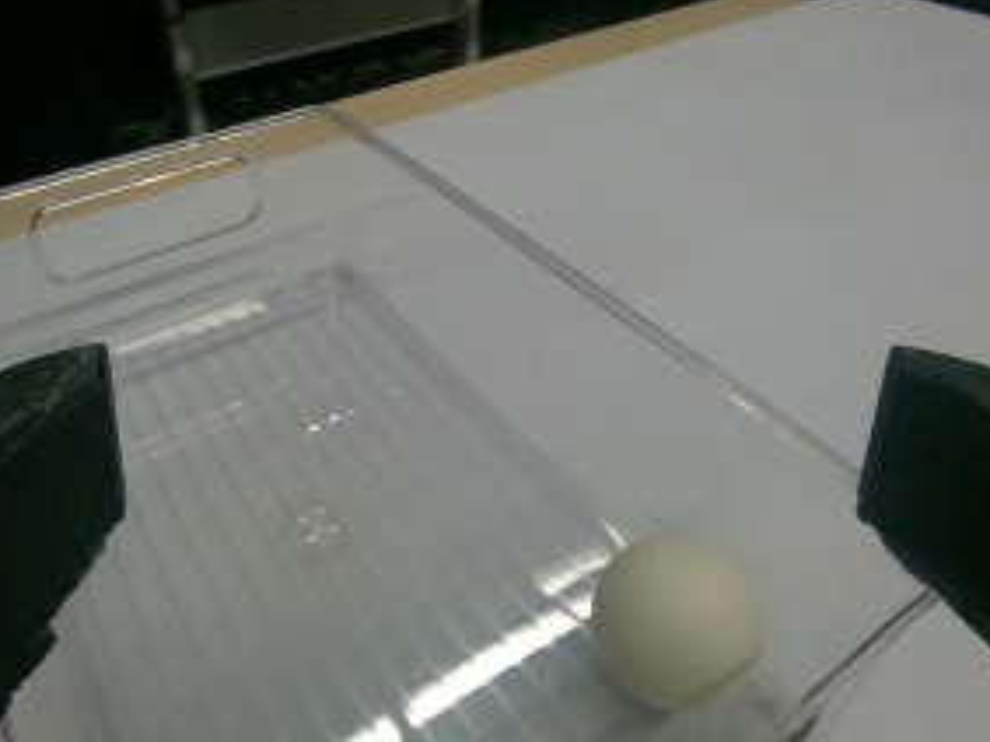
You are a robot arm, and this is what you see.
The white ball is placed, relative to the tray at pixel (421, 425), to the right in this shot.
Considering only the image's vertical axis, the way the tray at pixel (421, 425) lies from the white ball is up.
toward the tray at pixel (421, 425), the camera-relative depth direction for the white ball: farther
